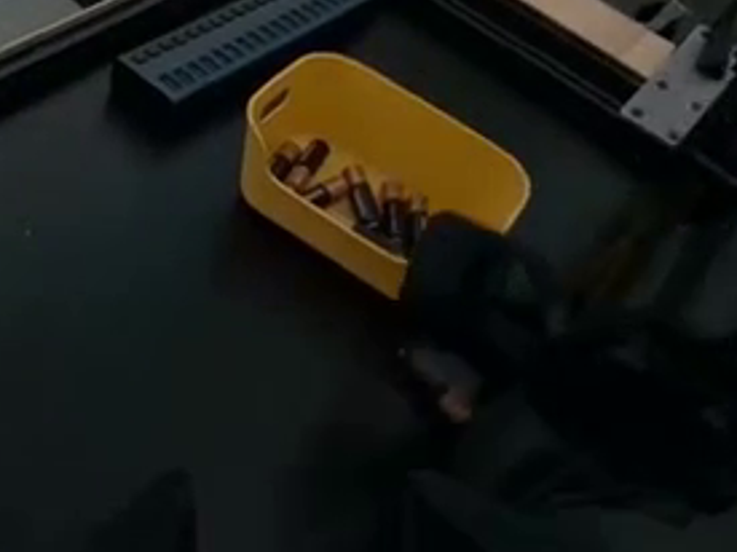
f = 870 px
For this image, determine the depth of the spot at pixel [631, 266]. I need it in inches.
The depth is 10.9 in.
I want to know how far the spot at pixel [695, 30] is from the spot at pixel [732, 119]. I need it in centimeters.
My estimate is 60.0 cm.
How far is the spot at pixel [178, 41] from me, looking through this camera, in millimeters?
Somewhere near 565 mm.
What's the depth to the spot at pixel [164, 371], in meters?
0.425 m or so.
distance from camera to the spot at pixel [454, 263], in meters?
Approximately 0.379 m.
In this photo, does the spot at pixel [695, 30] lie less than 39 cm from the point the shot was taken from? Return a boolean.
False
